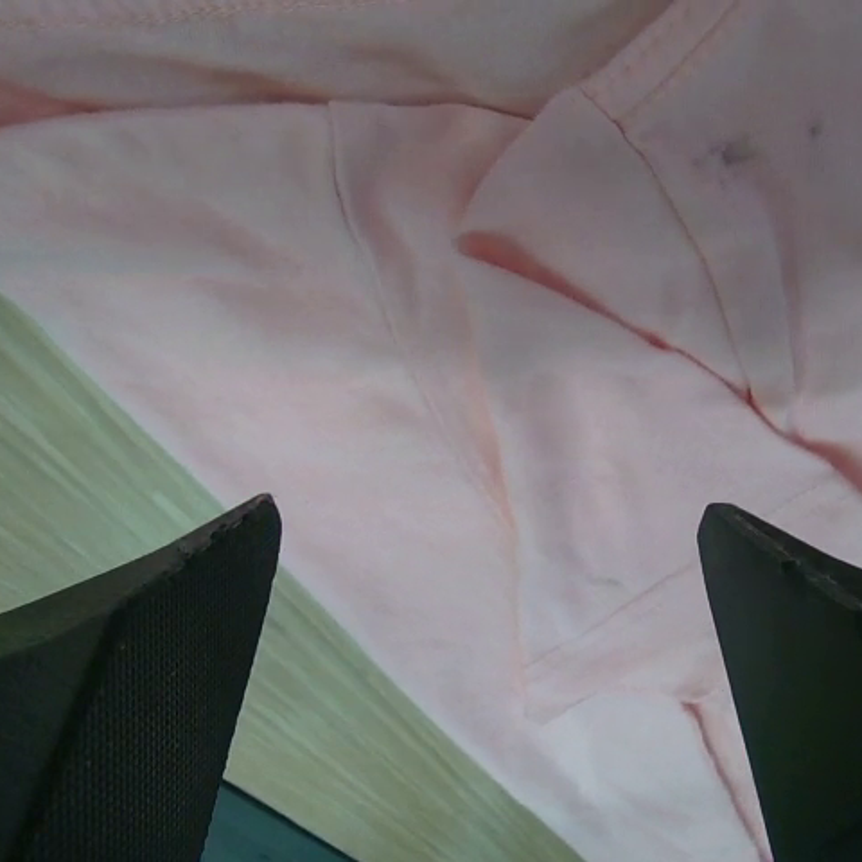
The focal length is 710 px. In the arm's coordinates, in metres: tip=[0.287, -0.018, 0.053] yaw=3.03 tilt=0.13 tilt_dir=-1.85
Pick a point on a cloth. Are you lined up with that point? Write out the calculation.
Cloth: pixel (765, 273)
Spot straight below the gripper: (491, 389)
Offset right in the image ≈ 0.061 m
Offset up in the image ≈ 0.035 m
Image right, in the arm's axes = (cos(yaw), sin(yaw)) = (cos(3.03), sin(3.03)) = (-0.994, 0.111)
Image up, in the arm's axes = (-sin(yaw), cos(yaw)) = (-0.111, -0.994)
Move = offset right × image right + offset up × image up = 0.061 × (-0.994, 0.111) + 0.035 × (-0.111, -0.994) = (-0.065, -0.028) m
Goal = tip + move = (0.287, -0.018) + (-0.065, -0.028) = (0.222, -0.046) m
Length of the move = √((-0.065)² + (-0.028)²) = 0.071 m
Lined up (within 0.02 m)? 0.071 ≥ 0.02, so no
